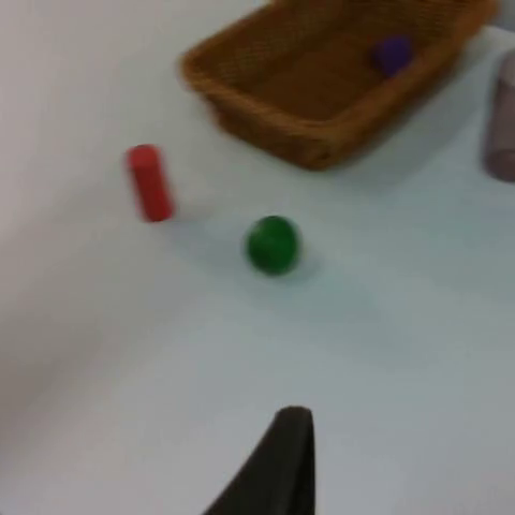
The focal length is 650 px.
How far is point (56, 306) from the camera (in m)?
0.502
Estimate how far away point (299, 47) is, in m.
0.724
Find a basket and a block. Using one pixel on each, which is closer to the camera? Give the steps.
Basket: pixel (302, 129), depth ~ 54.4 cm
Block: pixel (394, 52), depth ~ 68.7 cm
Compare the depths: 54.4 < 68.7
Answer: basket
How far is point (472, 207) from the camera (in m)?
0.565
